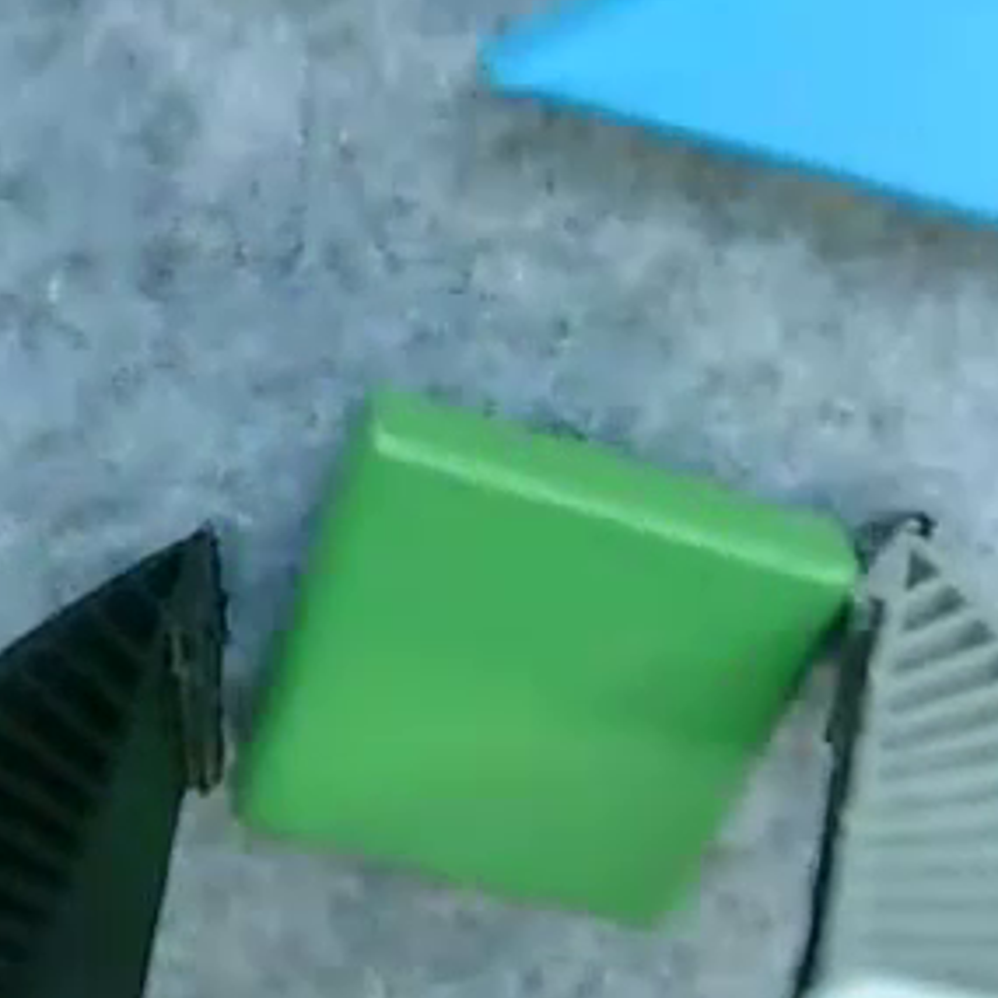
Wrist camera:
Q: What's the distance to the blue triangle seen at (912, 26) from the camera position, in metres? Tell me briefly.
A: The distance from the camera to the blue triangle seen at (912, 26) is 0.090m.
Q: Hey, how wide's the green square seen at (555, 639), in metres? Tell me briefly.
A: The physical width of the green square seen at (555, 639) comes out to 0.034m.
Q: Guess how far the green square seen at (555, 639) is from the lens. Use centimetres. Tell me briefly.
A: The green square seen at (555, 639) appears at a camera distance of 10.7cm.
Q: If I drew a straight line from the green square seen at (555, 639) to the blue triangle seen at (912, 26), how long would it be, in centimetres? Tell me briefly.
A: From the green square seen at (555, 639) to the blue triangle seen at (912, 26) it is 4.5cm.
